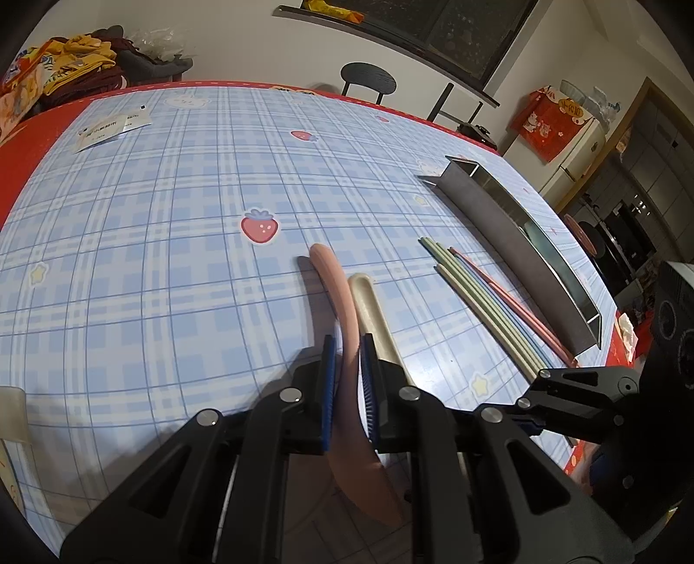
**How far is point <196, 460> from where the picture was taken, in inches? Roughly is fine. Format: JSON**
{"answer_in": 2}

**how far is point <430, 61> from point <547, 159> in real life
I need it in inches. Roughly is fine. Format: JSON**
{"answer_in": 42}

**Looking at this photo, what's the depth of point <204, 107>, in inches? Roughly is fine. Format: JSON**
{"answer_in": 9}

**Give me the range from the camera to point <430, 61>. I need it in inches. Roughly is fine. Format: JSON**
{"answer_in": 40}

